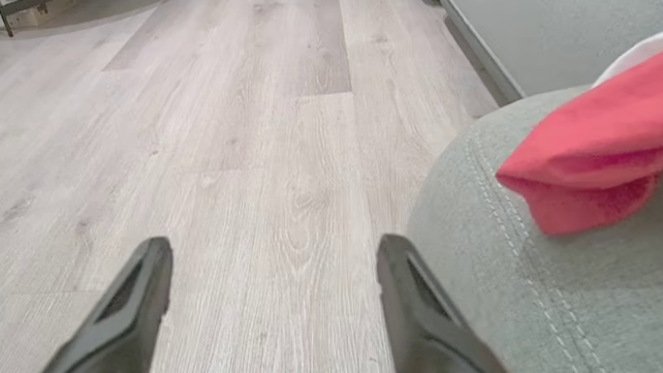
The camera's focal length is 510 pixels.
point (618, 184) vs point (400, 97) farther ... point (400, 97)
closest between point (454, 196) and point (398, 119) ... point (454, 196)
camera range to point (262, 291) ... 28.6 inches
point (136, 27) vs point (251, 44) closest ... point (251, 44)
point (398, 119) ↔ point (251, 44) distance ... 26.5 inches
